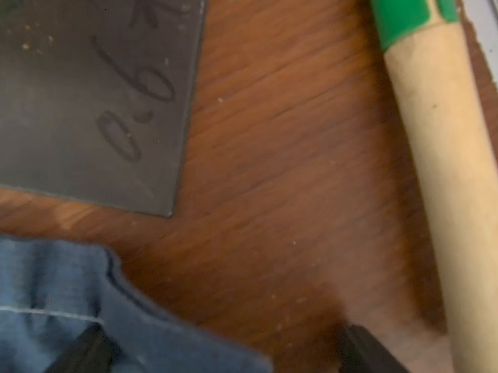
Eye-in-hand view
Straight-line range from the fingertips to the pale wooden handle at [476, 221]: 7.5 cm.
